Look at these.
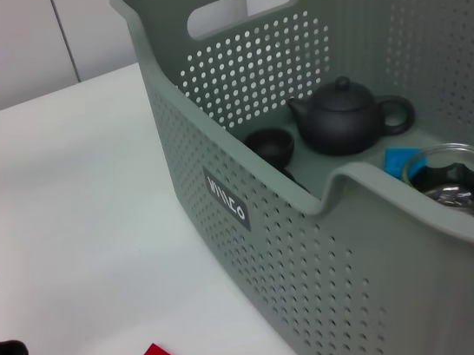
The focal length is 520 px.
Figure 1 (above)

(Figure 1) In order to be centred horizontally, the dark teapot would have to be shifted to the left.
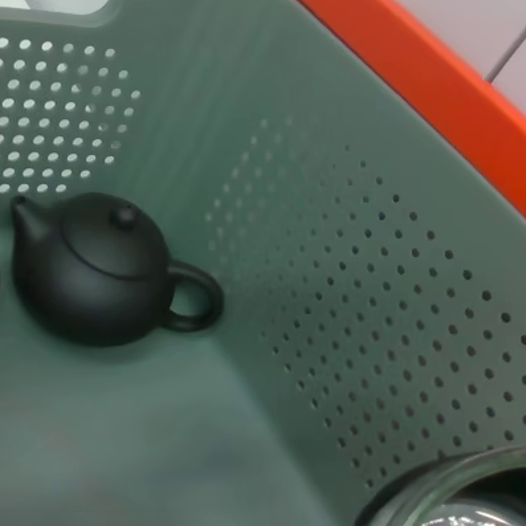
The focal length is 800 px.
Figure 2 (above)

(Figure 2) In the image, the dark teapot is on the left.
